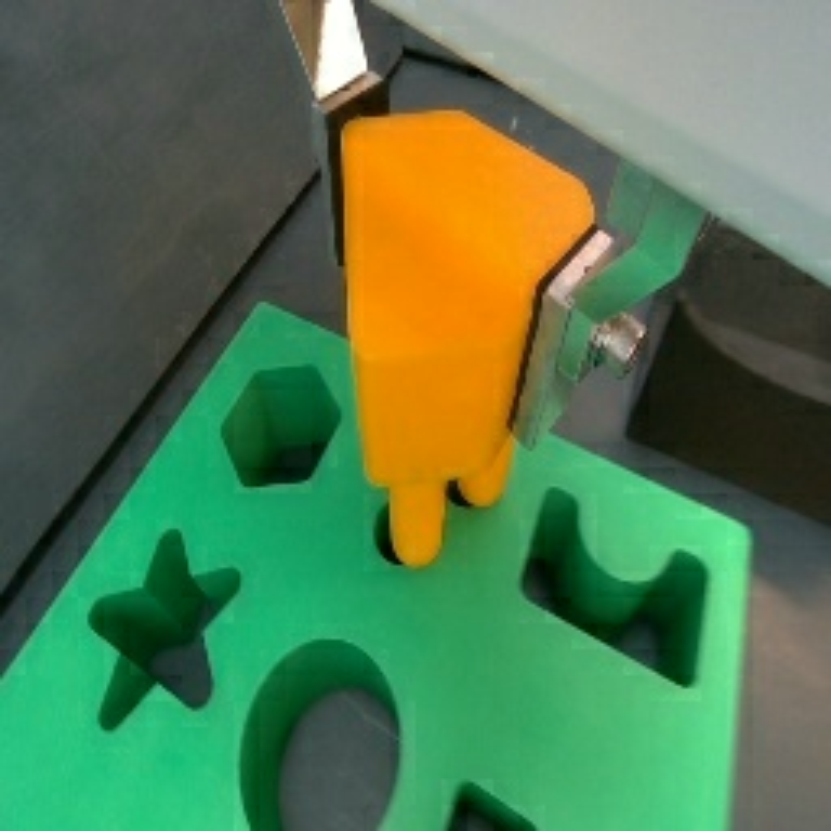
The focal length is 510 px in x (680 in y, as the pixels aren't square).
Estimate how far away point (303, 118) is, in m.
0.38
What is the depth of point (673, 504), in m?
0.20
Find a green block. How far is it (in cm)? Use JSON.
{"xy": [248, 556], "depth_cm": 19.4}
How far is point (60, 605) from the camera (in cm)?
18.9
